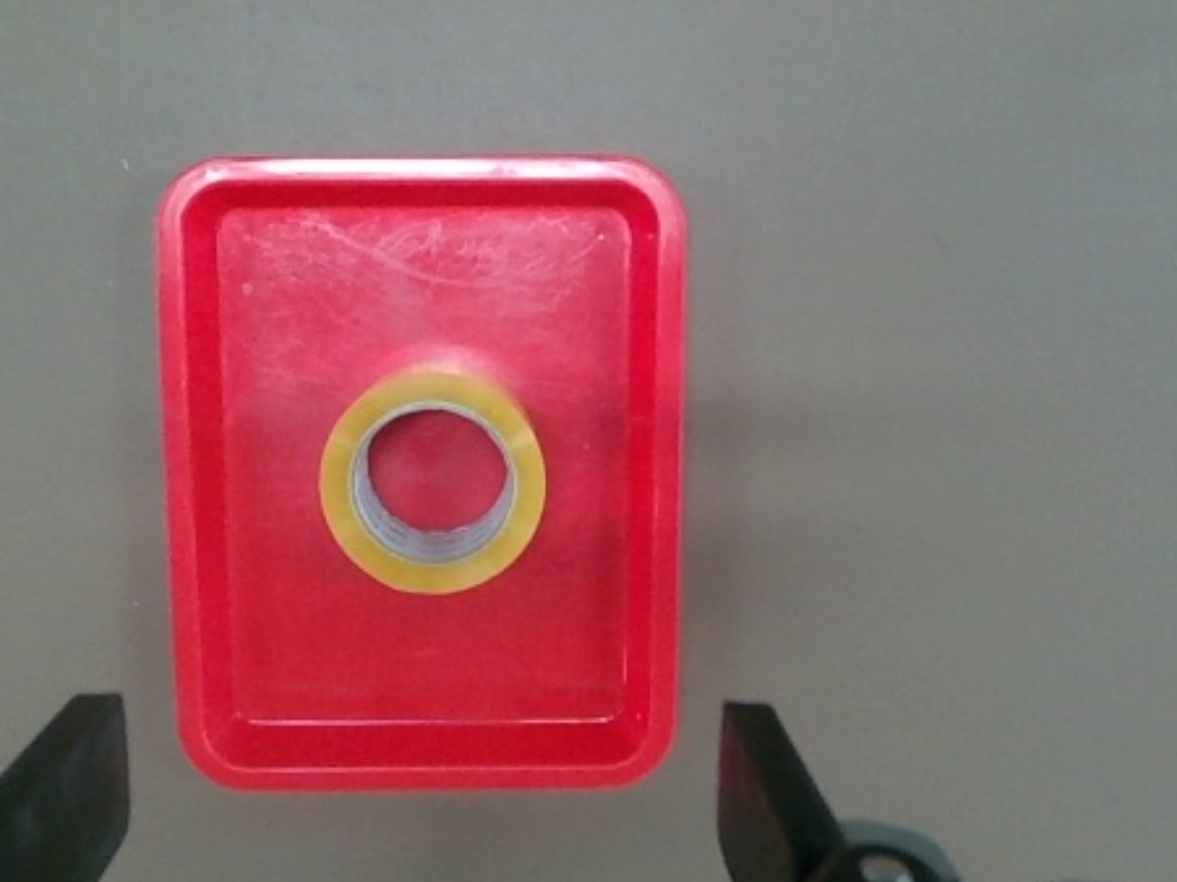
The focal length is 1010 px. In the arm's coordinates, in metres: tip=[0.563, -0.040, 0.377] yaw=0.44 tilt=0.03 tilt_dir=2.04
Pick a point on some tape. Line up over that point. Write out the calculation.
Tape: at (434, 481)
Where the gripper would land: (473, 411)
Gap right in the image ≈ -0.021 m
Gap up in the image ≈ -0.038 m
Image right, in the arm's axes = (cos(yaw), sin(yaw)) = (cos(0.44), sin(0.44)) = (0.905, 0.426)
Image up, in the arm's axes = (-sin(yaw), cos(yaw)) = (-0.426, 0.905)
Move = gap right × image right + gap up × image up = -0.021 × (0.905, 0.426) + (-0.038) × (-0.426, 0.905) = (-0.003, -0.043) m
New position = tip + move = (0.563, -0.040) + (-0.003, -0.043) = (0.560, -0.083) m
Length of the move = √((-0.003)² + (-0.043)²) = 0.043 m
Already lined up (within 0.02 m)? 0.043 ≥ 0.02, so no
